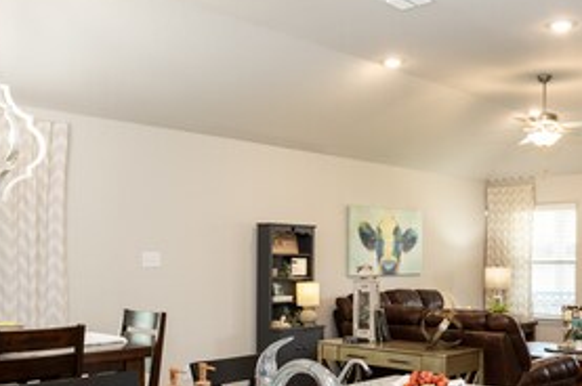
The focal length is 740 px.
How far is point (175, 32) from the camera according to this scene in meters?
5.06

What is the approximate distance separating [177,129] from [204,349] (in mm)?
1921

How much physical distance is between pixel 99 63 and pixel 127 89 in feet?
1.34

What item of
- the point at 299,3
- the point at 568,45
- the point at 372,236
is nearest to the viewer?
the point at 299,3

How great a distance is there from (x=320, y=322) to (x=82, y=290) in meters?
2.85

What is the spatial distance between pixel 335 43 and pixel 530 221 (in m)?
5.17

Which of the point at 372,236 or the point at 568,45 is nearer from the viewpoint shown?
the point at 568,45

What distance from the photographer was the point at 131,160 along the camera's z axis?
5.99m

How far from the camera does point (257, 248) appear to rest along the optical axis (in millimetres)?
6890

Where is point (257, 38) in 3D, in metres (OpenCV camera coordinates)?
(-0.24, -1.08, 5.40)

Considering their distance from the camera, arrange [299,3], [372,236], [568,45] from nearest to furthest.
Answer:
[299,3], [568,45], [372,236]

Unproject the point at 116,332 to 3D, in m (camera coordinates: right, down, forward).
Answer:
(-1.37, 1.10, 5.70)

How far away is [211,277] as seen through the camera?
21.3 ft

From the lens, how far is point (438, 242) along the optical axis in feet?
30.6

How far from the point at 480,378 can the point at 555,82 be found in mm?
2825

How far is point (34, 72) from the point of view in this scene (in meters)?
5.04

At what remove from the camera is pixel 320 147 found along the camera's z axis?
24.9ft

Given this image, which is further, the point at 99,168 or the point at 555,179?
the point at 555,179

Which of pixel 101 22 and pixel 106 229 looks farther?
pixel 106 229

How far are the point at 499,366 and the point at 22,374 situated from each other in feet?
12.7

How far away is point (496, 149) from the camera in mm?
9200

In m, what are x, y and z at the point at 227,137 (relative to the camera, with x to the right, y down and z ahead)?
(-0.57, -0.48, 6.78)

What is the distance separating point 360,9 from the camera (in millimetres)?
4889
